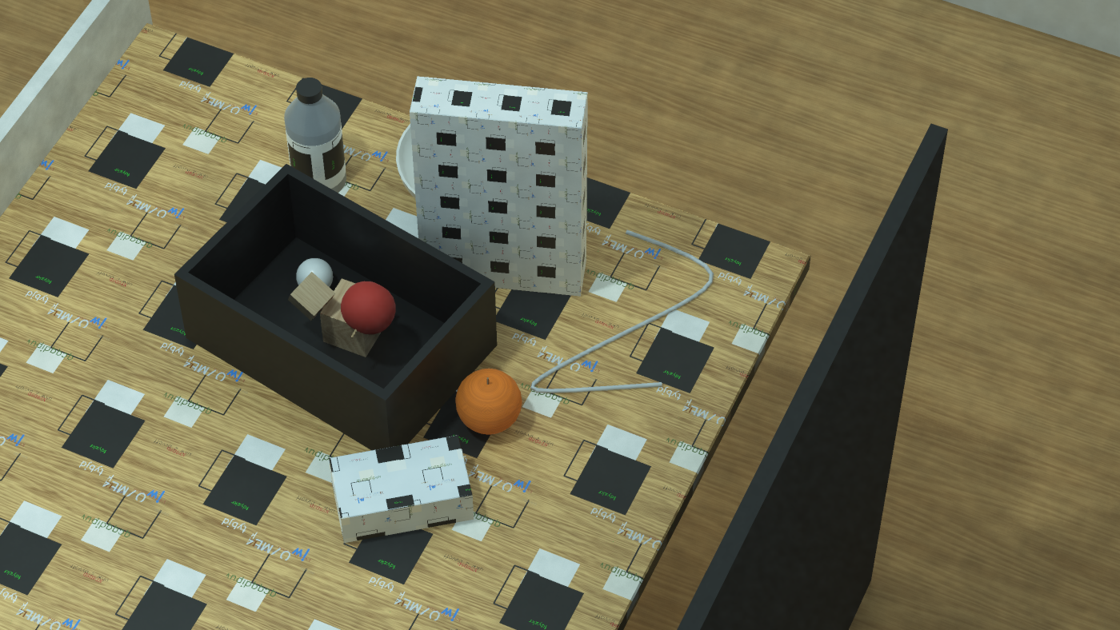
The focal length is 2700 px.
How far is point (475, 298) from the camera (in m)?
3.009
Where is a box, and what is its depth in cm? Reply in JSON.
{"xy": [402, 488], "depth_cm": 294.0}
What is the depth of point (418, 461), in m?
2.961
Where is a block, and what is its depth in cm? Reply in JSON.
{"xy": [311, 296], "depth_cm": 304.8}
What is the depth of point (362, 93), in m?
4.236
